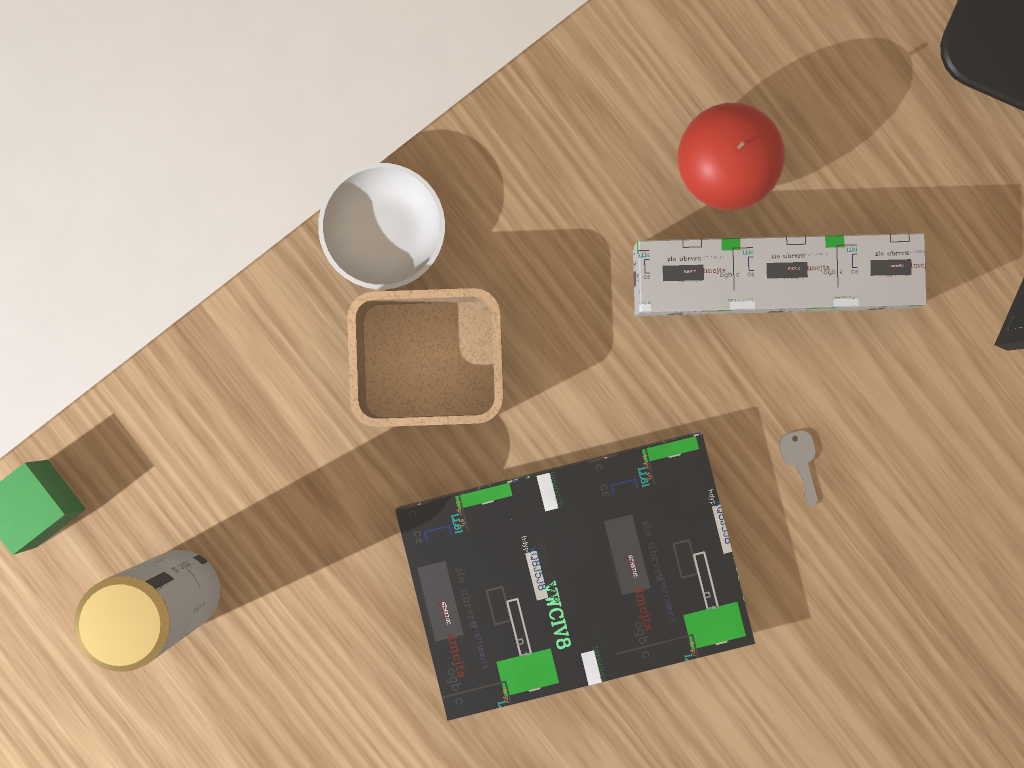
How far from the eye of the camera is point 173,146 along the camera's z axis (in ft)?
5.50

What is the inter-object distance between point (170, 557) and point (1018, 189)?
1.956 feet

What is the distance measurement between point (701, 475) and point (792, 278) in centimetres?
13.7

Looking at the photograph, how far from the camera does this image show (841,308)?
2.718ft

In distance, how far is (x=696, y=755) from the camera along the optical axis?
84.8 cm

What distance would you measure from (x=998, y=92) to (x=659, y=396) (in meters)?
0.30

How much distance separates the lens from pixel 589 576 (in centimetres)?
82.6

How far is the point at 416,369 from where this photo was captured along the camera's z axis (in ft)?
2.78

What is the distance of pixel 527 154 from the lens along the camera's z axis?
2.799ft

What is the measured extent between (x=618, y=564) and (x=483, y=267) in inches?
8.34

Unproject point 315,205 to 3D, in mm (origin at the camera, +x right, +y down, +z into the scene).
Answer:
(-254, -231, 1674)

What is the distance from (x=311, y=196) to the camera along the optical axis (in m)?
1.68

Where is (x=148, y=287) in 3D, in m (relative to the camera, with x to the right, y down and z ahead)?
(-0.469, -0.125, 1.673)

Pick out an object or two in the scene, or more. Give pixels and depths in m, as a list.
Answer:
- tray (425, 357): 0.849 m
- bowl (381, 226): 0.849 m

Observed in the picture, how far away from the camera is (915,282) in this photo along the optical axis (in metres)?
0.81
